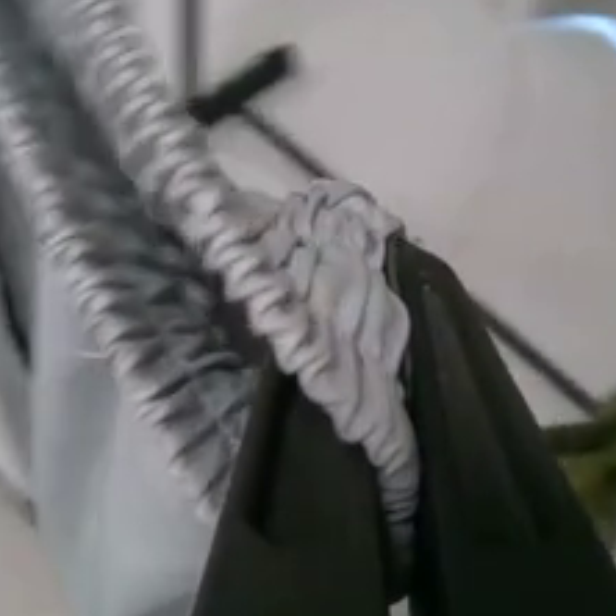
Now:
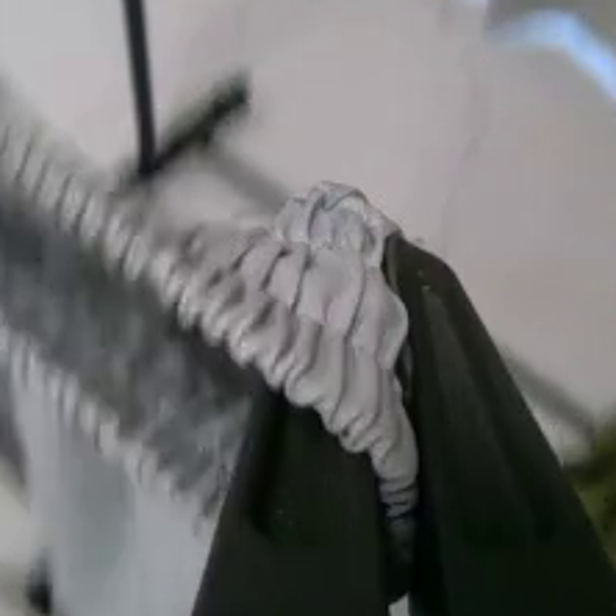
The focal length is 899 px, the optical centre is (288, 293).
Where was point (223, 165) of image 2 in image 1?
[260, 130]
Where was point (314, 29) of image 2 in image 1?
[361, 6]
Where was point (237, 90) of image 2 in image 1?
[278, 63]
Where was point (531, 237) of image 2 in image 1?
[556, 227]
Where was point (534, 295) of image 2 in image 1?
[554, 283]
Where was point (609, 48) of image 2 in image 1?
out of view
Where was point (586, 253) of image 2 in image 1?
[610, 248]
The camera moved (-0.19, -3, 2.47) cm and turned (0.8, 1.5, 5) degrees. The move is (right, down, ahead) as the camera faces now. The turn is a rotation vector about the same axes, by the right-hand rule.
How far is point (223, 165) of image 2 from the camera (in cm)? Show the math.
Same point in image 1: (260, 130)
Lens distortion: small
With the camera's turn undone = (260, 130) rotated by (-0.8, -1.5, -5) degrees = (223, 147)
Parallax in y = 147 - 165 = -18 px
Pixels from centre = 147 - 293 = -146 px
Depth = (focal length · move down - pixels from centre · move ahead) / parallax = (899 · (-3) - (-146) · 2.47) / (-18) = (-2697 - (-360.62)) / (-18) = -2336.38 / (-18) = 129.8 cm
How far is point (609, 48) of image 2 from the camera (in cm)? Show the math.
Same point in image 1: out of view, so can't triangulate
Depth by eye ≈ 140.7 cm
